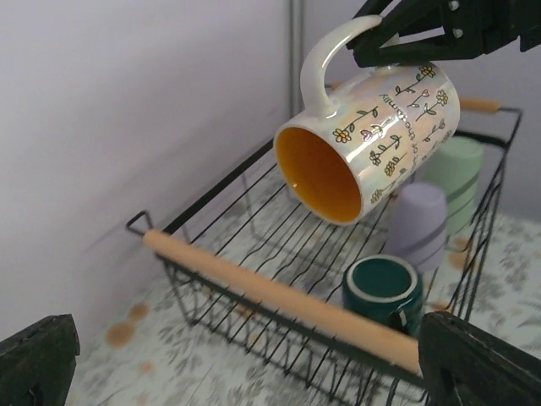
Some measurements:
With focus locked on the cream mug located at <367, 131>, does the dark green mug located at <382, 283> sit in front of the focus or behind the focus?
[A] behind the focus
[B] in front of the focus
A
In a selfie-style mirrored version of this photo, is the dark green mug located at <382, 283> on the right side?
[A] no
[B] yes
A
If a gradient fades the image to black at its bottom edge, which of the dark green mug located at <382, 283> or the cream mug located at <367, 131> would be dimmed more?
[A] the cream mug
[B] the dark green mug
B
